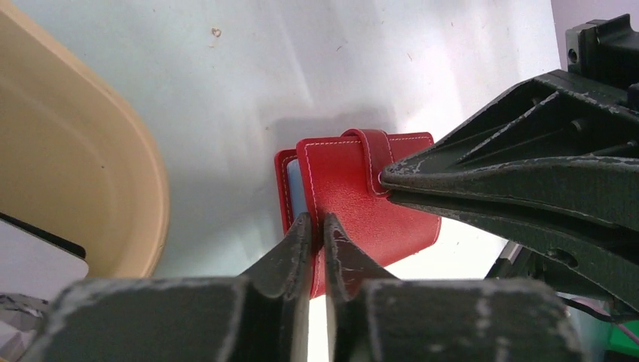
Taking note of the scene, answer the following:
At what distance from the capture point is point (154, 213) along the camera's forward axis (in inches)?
3.35

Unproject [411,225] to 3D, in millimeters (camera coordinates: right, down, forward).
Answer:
(52, 25, 187)

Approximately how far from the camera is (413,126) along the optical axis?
232mm

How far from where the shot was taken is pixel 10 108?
0.310 feet

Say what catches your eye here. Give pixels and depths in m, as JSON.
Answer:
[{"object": "tray", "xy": [90, 173], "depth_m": 0.106}]

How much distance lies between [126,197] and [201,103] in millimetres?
50

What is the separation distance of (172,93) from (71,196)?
0.170ft

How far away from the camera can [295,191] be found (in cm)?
15.4

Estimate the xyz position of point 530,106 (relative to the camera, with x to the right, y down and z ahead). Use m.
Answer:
(0.093, -0.034, 0.143)

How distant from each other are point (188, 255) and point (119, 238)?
31 mm

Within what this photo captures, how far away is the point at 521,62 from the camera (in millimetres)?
374

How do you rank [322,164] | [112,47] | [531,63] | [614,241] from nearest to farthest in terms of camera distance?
1. [614,241]
2. [112,47]
3. [322,164]
4. [531,63]

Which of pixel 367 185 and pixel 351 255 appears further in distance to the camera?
pixel 367 185

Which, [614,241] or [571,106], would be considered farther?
[571,106]

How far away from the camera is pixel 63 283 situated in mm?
85

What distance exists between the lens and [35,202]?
0.322ft

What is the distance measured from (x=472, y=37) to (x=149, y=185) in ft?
1.016

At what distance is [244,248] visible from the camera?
147mm
